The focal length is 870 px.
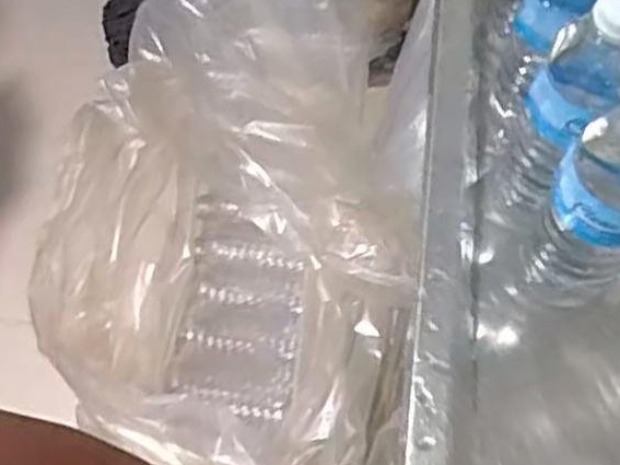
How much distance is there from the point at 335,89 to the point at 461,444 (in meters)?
0.565

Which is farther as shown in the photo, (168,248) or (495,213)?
(168,248)

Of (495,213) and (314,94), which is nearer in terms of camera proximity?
(495,213)

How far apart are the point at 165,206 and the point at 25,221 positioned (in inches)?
34.97

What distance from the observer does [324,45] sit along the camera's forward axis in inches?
38.81

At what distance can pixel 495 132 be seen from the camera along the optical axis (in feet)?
2.021

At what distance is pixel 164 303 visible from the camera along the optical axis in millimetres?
938

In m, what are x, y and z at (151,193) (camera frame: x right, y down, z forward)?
(-0.176, -0.044, 0.955)

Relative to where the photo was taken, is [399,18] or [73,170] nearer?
[73,170]

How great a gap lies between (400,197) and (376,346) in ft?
0.479

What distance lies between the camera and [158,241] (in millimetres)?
955

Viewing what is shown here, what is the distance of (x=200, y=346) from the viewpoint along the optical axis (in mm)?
1033

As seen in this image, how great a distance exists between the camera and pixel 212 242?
1.047 m

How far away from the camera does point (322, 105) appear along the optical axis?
38.27 inches

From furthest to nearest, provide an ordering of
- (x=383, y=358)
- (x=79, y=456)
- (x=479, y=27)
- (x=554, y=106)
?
(x=383, y=358), (x=479, y=27), (x=554, y=106), (x=79, y=456)

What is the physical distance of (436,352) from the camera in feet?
1.711

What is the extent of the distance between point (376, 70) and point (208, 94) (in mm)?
829

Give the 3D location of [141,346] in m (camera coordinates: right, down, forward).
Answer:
(-0.180, 0.121, 0.923)

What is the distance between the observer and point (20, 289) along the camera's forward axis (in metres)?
1.816

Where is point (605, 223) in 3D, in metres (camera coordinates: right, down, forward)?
(0.152, -0.005, 0.457)

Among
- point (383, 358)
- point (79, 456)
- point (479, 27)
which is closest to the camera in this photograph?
point (79, 456)

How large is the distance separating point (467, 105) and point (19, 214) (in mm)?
1326

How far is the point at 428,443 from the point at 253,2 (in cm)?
60.2
